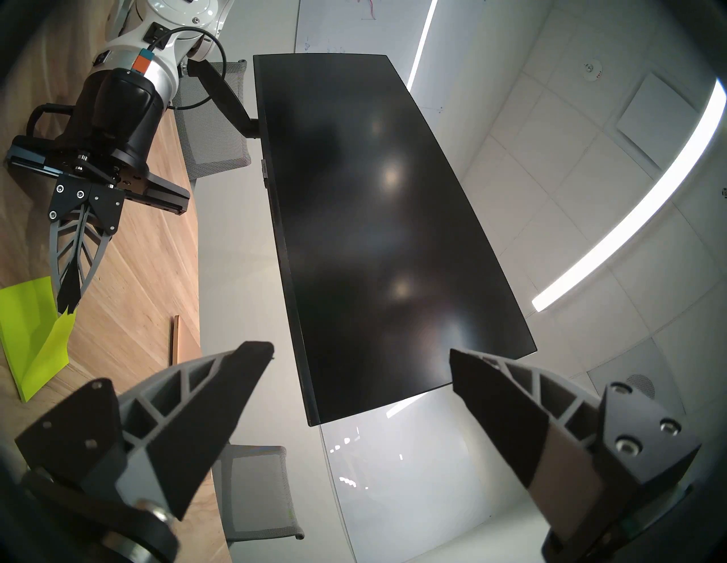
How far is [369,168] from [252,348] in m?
0.460

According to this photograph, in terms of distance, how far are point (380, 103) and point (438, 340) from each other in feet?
1.704

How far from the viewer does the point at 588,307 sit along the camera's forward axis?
1.747m

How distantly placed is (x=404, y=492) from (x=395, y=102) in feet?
8.415

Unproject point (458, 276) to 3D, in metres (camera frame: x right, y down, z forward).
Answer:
(0.157, 0.002, 0.434)

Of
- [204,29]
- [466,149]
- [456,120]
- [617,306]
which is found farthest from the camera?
[466,149]

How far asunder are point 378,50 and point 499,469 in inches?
137.72

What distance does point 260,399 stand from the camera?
87.14 inches

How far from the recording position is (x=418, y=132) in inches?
22.12

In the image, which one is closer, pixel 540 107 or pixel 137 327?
pixel 137 327

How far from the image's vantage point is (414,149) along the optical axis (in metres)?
0.537

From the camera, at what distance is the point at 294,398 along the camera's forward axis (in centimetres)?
227.6

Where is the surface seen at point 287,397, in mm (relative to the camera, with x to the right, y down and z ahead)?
(-615, 1041, 2270)

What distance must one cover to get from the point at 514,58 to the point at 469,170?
1.081 metres

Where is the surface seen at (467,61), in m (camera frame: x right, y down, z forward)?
(0.791, -1.575, 1.805)

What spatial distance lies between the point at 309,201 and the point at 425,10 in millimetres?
1924

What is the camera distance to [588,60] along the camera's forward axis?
138.7cm

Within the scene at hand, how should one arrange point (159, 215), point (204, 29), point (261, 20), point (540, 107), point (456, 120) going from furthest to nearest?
point (456, 120) > point (540, 107) > point (261, 20) > point (159, 215) > point (204, 29)

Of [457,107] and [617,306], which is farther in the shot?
[457,107]

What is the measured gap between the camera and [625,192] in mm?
1405

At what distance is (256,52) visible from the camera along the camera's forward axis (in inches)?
57.76

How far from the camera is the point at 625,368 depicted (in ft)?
4.905

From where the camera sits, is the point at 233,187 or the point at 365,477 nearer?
the point at 365,477
